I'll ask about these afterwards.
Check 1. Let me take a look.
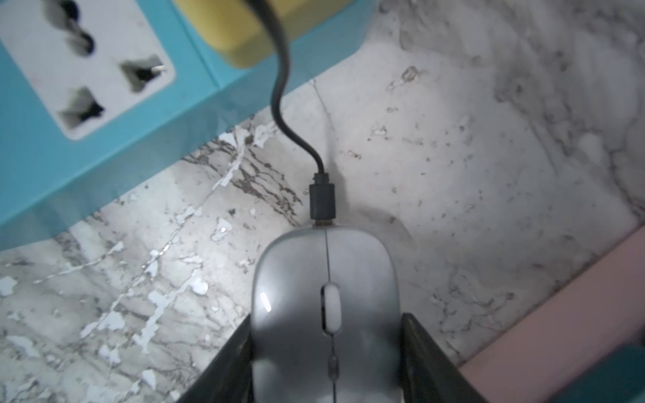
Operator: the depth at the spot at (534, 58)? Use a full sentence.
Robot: The estimated depth of the spot at (534, 58) from the camera is 3.7 inches.
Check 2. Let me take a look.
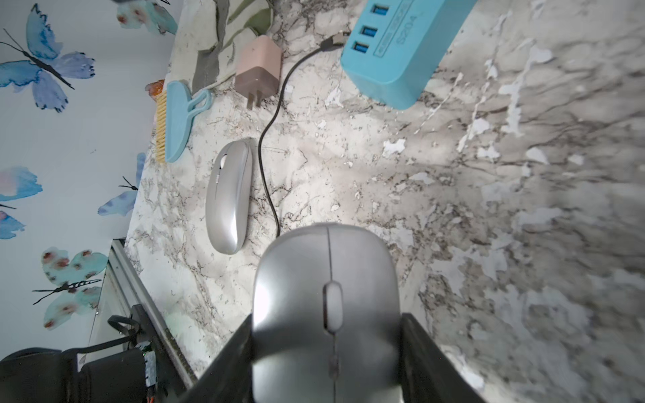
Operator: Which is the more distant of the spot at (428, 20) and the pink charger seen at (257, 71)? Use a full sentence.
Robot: For the spot at (428, 20) versus the pink charger seen at (257, 71), the deeper object is the pink charger seen at (257, 71).
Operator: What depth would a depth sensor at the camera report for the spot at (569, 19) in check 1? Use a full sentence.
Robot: The depth of the spot at (569, 19) in check 1 is 3.7 inches.
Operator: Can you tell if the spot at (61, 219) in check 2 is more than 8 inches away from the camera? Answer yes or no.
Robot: Yes.
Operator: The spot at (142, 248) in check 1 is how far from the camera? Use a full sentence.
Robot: Judging by eye, the spot at (142, 248) in check 1 is 3.7 inches from the camera.
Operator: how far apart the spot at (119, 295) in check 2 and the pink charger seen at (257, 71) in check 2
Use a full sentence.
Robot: The vector from the spot at (119, 295) in check 2 to the pink charger seen at (257, 71) in check 2 has a length of 18.4 inches.
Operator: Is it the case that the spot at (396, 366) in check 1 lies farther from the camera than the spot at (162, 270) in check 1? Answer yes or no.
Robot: No.
